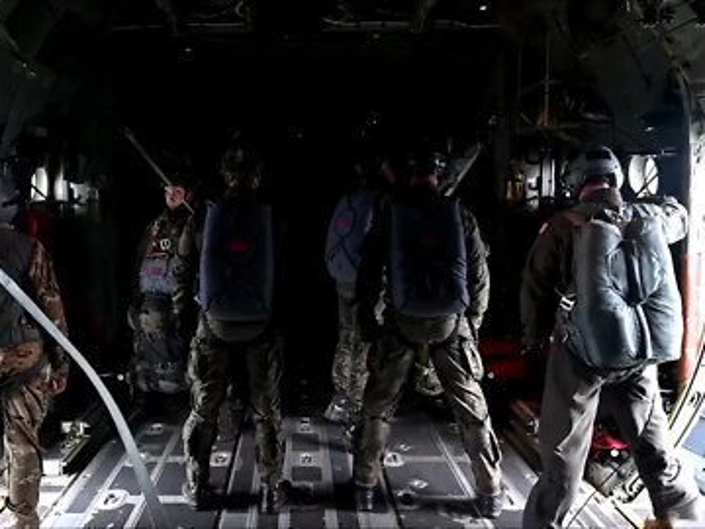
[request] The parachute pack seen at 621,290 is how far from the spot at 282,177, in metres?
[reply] 1.336 m
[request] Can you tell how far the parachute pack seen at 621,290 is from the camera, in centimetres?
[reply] 332.2 cm
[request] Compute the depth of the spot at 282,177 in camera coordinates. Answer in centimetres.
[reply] 345.4 cm
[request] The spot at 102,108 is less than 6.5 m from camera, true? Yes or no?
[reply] yes
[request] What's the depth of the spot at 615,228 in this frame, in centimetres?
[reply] 333.4 cm
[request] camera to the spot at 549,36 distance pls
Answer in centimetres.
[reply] 350.3 cm
